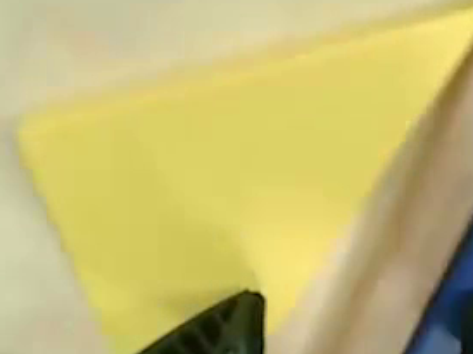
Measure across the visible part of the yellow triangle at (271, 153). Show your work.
Actual span ≈ 3.8 cm
Edges: (248, 56), (305, 291)
Apparent span = √((305 - 248)² + (291 - 56)²) = 242 px
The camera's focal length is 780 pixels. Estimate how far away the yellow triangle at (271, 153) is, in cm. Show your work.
Depth = focal length · actual span / apparent span = 780 · 3.8 / 242 = 12.2 cm
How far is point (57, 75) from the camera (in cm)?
11.5
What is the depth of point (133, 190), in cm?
11.4
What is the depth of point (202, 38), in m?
0.112
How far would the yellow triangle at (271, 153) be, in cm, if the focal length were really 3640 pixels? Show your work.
Depth = focal length · actual span / apparent span = 3640 · 3.8 / 242 = 57.2 cm
